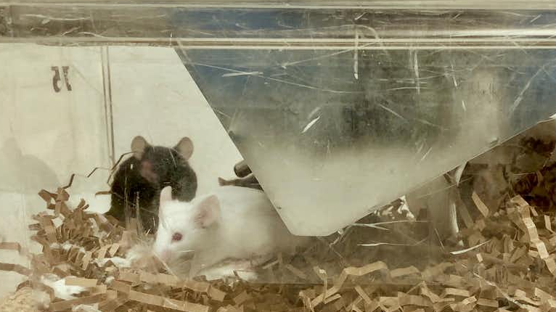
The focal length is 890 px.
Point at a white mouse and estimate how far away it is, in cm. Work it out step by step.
Position in the image: (220, 233)
Endpoints: (155, 236), (307, 238)
Size in the image = √((307 − 155)² + (238 − 236)²) = 152 px
Physical size ≈ 6.1 cm
Distance = focal length × physical size / size in the image = 890 × 6.1 / 152 = 35.7 cm
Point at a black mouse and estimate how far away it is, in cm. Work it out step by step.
Position in the image: (151, 181)
Endpoints: (112, 216), (191, 141)
Size in the image = √((191 − 112)² + (216 − 141)²) = 109 px
Physical size ≈ 4.3 cm
Distance = focal length × physical size / size in the image = 890 × 4.3 / 109 = 35.1 cm
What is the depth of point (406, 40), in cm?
33.2
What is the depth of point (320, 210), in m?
0.346
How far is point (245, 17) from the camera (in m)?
0.329
